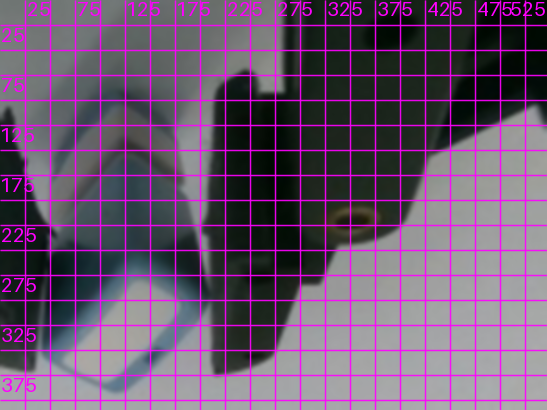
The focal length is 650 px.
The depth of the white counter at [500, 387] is nineteen centimetres.
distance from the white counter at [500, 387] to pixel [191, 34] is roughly thirteen centimetres
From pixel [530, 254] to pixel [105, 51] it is eleven centimetres.
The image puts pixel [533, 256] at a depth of seventeen centimetres.
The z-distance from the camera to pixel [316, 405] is eighteen centimetres.
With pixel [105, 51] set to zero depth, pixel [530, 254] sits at four centimetres.
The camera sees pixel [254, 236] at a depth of seven centimetres.
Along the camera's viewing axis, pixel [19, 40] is twelve centimetres out.
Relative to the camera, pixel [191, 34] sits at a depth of twelve centimetres.
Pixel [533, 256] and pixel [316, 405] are seven centimetres apart.
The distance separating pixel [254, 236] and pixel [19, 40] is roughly seven centimetres.
